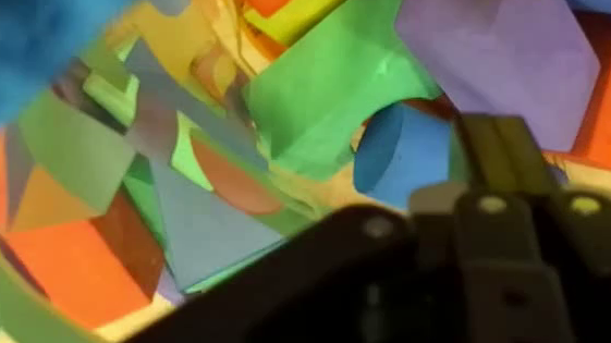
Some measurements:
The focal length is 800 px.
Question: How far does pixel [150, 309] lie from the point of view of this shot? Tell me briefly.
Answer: About 371 mm.

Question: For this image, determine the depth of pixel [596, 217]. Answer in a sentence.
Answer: It's about 123 mm away.

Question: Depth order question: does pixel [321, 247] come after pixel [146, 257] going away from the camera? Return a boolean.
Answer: False

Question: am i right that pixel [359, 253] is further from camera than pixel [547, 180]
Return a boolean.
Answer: False

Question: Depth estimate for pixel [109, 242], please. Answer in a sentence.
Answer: It's 349 mm away.

